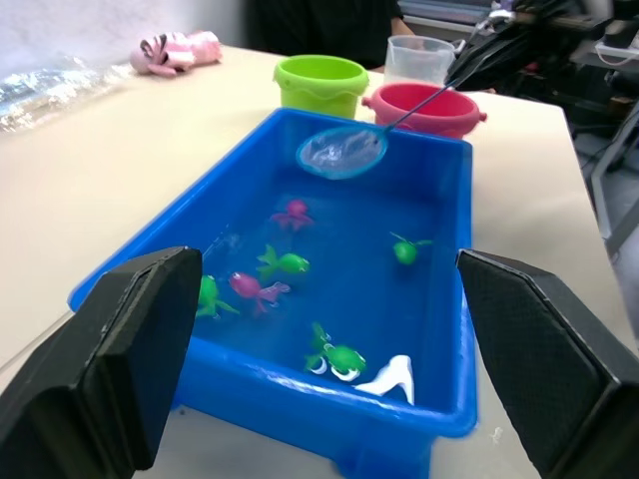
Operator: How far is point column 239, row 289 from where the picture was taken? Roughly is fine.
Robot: The depth is 26 cm.
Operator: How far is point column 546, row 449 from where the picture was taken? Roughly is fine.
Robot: The depth is 7 cm.
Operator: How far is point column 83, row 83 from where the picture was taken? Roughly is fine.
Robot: The depth is 57 cm.
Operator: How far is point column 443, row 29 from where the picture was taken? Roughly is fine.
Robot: The depth is 116 cm.
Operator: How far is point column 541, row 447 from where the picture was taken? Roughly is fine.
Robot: The depth is 7 cm.
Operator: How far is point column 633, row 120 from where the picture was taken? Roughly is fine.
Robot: The depth is 163 cm.
